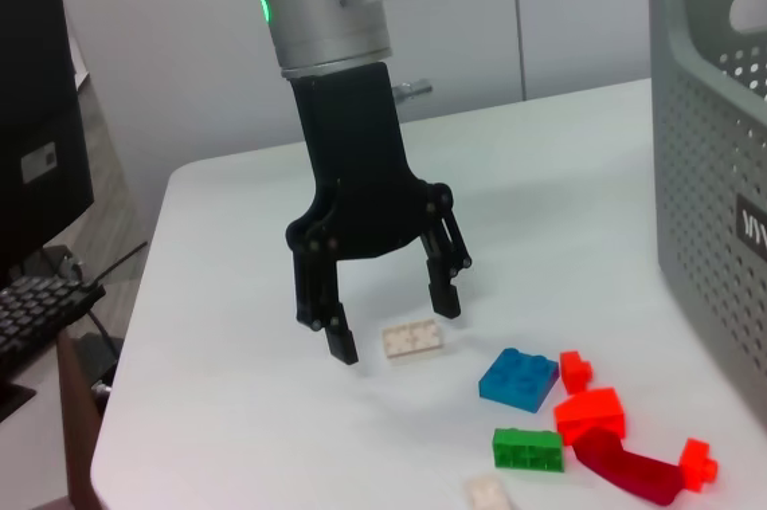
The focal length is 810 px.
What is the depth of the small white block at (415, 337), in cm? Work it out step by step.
True span ≈ 3.2 cm
Opposite edges: (384, 344), (439, 332)
Apparent span = √((439 - 384)² + (344 - 332)²) = 56 px
Depth = focal length × true span / apparent span = 810 × 3.2 / 56 = 46.3 cm
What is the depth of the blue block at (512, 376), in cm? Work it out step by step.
True span ≈ 3.4 cm
Opposite edges: (489, 369), (551, 388)
Apparent span = √((551 - 489)² + (388 - 369)²) = 65 px
Depth = focal length × true span / apparent span = 810 × 3.4 / 65 = 42.4 cm
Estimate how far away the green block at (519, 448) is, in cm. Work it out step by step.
True span ≈ 3.1 cm
Opposite edges: (494, 447), (562, 452)
Apparent span = √((562 - 494)² + (452 - 447)²) = 68 px
Depth = focal length × true span / apparent span = 810 × 3.1 / 68 = 36.9 cm
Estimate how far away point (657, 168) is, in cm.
45.1
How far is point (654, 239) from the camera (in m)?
0.53
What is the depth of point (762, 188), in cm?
32.8
